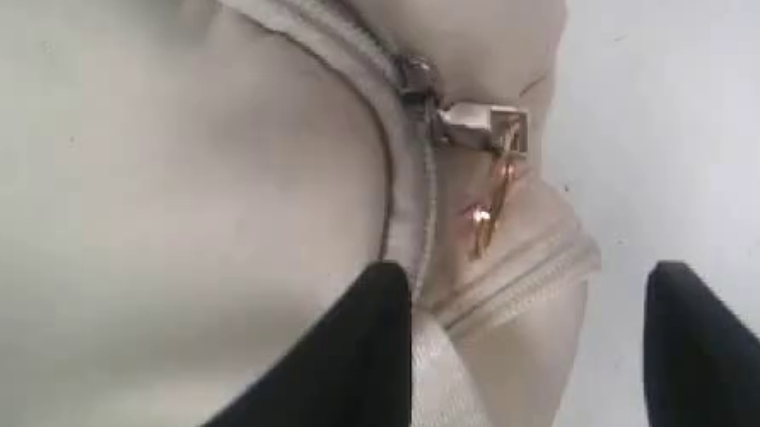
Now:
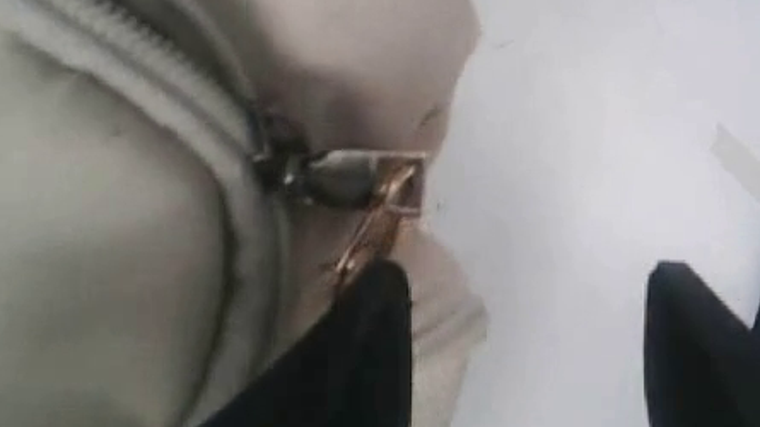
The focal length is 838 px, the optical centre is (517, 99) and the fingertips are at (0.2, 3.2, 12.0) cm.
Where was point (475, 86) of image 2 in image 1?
[585, 71]
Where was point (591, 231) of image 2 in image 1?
[706, 198]
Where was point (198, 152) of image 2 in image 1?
[362, 90]
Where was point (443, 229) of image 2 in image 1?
[555, 181]
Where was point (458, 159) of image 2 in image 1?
[571, 134]
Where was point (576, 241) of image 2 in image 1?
[691, 207]
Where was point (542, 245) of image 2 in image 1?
[656, 209]
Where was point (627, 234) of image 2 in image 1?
[742, 201]
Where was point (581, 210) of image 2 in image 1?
[694, 180]
